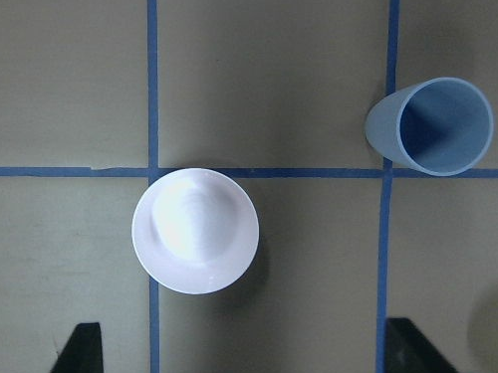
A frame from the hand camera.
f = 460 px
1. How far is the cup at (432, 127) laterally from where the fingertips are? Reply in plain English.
With respect to the gripper tips, the lateral displacement of the cup at (432, 127) is 204 mm right.
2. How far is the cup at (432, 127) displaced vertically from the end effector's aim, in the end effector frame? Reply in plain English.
Seen from the wrist camera, the cup at (432, 127) sits off the gripper axis vertically, at 61 mm up.
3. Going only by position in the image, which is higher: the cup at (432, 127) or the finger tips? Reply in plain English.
The cup at (432, 127) is higher in the image.
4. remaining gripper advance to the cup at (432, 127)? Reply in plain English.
Ignoring sideways offset, the cup at (432, 127) is ahead of the fingertips along the gripper's axis by 291 mm.
